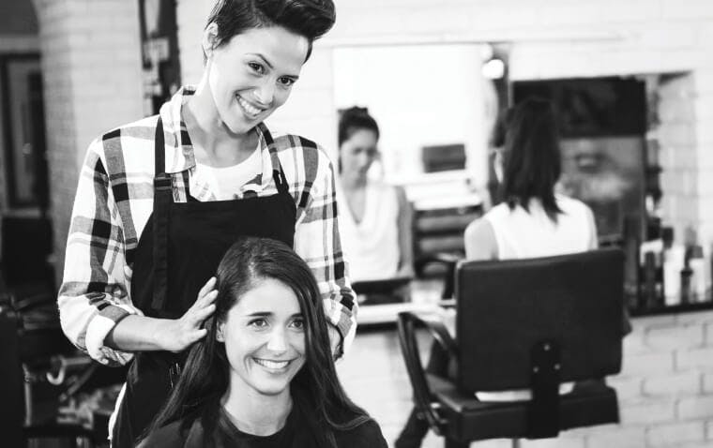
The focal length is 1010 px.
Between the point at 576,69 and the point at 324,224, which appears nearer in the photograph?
the point at 324,224

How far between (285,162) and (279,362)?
1.10 ft

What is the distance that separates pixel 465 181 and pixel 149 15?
1.46 metres

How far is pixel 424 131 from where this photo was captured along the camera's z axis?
10.7 feet

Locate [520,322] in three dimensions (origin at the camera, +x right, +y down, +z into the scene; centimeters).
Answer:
(40, 24, 250)

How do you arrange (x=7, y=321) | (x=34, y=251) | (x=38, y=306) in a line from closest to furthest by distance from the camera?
(x=7, y=321) < (x=38, y=306) < (x=34, y=251)

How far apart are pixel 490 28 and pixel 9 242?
11.8ft

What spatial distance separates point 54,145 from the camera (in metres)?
5.63

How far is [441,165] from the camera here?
3283 millimetres

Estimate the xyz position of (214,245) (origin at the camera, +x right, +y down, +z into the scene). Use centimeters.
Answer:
(-23, 3, 162)

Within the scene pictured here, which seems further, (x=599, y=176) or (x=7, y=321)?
(x=599, y=176)

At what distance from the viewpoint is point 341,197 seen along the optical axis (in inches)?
127

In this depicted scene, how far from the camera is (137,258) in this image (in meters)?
1.61

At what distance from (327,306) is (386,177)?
158cm

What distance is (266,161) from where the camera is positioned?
5.49 ft

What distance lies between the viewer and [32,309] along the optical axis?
182 inches

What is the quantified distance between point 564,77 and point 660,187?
0.56 meters

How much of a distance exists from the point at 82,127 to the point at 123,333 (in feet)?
11.2

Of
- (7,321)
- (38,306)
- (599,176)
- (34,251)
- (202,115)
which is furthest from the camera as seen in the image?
(34,251)

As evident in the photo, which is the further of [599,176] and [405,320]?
[599,176]

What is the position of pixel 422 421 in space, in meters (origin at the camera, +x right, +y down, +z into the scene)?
(0.20, 0.60, 3.09)

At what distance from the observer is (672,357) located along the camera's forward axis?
3.54 meters

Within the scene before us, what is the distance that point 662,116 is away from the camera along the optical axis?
3.58 m
